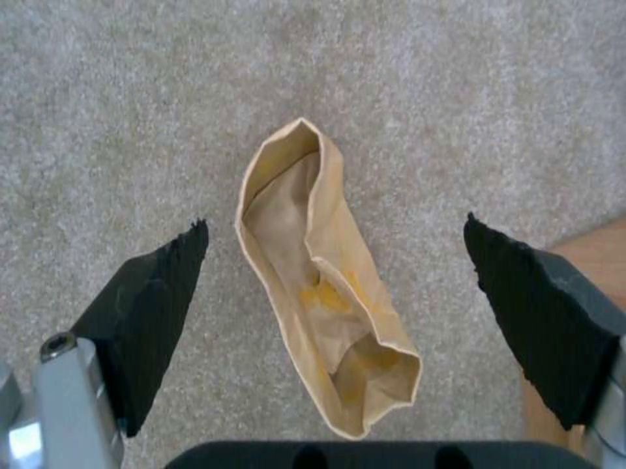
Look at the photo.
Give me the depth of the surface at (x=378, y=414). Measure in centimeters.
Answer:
22.5 cm
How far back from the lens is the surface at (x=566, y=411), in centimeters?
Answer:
8.2 cm
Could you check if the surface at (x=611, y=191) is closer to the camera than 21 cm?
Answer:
no
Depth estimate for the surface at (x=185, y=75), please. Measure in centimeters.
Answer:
24.4 cm
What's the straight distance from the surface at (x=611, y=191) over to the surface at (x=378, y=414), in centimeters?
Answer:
41.9 cm
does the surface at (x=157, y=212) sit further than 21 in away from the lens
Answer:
no
